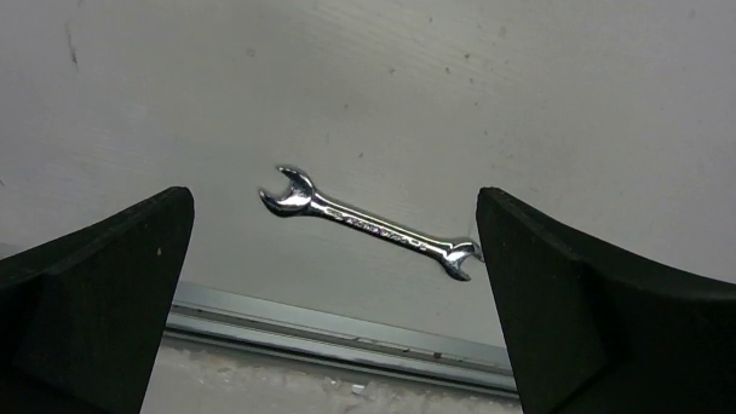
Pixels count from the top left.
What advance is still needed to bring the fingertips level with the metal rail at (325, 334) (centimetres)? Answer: The approach depth from the fingertips to the metal rail at (325, 334) is about 2 centimetres.
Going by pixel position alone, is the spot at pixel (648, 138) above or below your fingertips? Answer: In the photo, the spot at pixel (648, 138) is above the fingertips.
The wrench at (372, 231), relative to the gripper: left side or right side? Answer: To center on the wrench at (372, 231), the arm must translate right.
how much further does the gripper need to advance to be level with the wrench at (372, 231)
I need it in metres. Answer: The remaining forward travel before the fingers are even with the wrench at (372, 231) is 0.07 metres.
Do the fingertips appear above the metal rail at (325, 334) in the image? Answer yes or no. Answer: Yes.
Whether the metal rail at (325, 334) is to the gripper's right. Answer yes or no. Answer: No.
